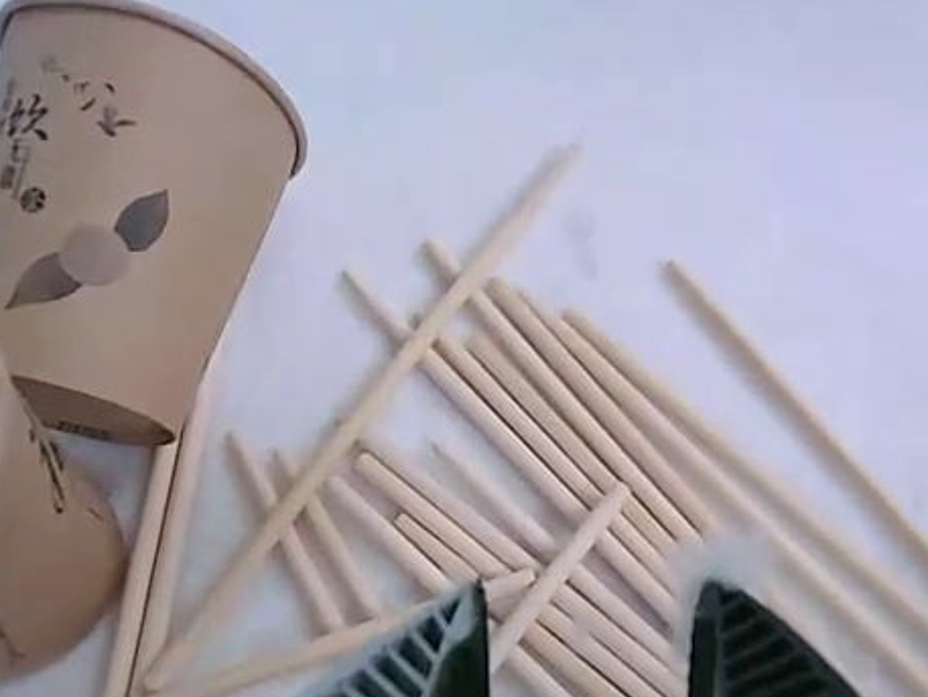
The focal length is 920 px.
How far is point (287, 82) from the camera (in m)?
0.241
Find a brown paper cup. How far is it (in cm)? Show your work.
Location: (141, 153)
Edges: (87, 433), (165, 13)
Size in pixels = sqrt((165 - 87)**2 + (433 - 13)**2) = 427 px
Physical size ~ 8.2 cm
Distance = focal length * physical size / size in pixels = 920 * 8.2 / 427 = 17.7 cm
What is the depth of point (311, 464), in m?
0.204
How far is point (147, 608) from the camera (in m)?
0.189
